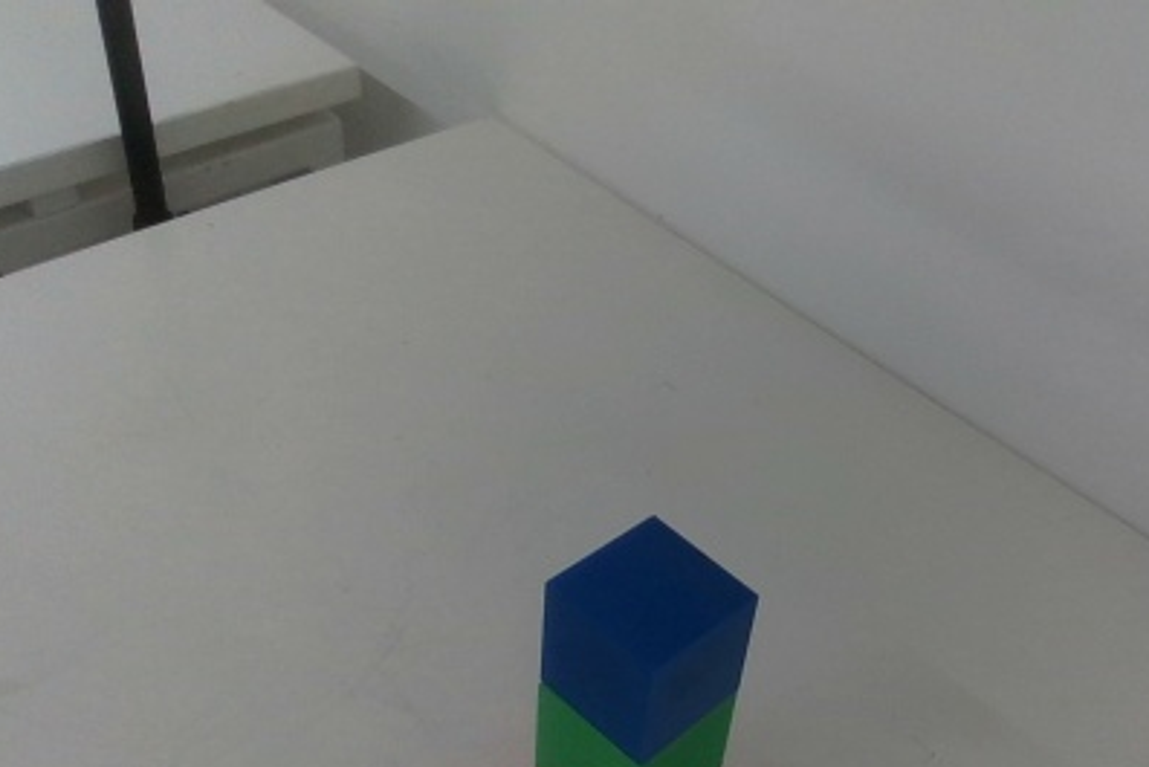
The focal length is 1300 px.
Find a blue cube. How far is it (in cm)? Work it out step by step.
Position in the image: (649, 612)
Edges: (568, 568), (721, 701)
Size in the image = √((721 − 568)² + (701 − 568)²) = 203 px
Physical size ≈ 7.0 cm
Depth = focal length × physical size ÷ size in the image = 1300 × 7.0 ÷ 203 = 44.8 cm
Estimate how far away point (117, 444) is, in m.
0.639
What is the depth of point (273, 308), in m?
0.738
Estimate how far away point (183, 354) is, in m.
0.696
